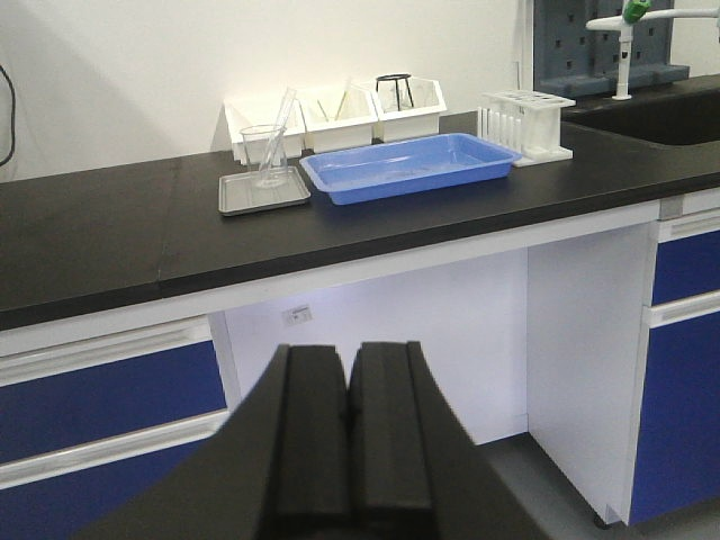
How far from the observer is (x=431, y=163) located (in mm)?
1040

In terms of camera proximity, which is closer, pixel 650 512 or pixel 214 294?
pixel 214 294

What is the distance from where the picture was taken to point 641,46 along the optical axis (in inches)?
58.59

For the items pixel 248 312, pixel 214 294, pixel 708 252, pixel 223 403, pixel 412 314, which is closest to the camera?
pixel 214 294

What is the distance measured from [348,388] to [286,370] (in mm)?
12

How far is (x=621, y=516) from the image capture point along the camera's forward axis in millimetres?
1067

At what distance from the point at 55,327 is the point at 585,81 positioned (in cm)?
131.8

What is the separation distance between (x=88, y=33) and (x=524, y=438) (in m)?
1.39

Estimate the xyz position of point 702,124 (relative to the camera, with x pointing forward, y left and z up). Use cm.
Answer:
(139.1, -89.1, 30.4)

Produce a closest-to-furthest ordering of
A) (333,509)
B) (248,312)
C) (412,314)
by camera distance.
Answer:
(333,509) → (248,312) → (412,314)

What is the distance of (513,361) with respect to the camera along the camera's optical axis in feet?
4.28

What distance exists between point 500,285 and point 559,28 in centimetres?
69.9

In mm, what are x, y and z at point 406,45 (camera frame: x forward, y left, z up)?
(1373, -149, 496)

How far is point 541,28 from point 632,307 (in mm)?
814

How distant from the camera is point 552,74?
145.7 cm

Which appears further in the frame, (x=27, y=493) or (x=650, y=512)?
(x=650, y=512)

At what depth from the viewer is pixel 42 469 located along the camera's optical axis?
719 millimetres

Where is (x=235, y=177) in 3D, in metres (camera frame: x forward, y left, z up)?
(1.055, 0.211, 0.131)

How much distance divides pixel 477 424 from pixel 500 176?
713 mm

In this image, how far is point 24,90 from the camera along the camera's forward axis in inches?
47.75

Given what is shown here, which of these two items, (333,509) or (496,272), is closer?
(333,509)

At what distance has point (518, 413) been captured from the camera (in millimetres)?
1360

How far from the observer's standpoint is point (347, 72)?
136.1 centimetres
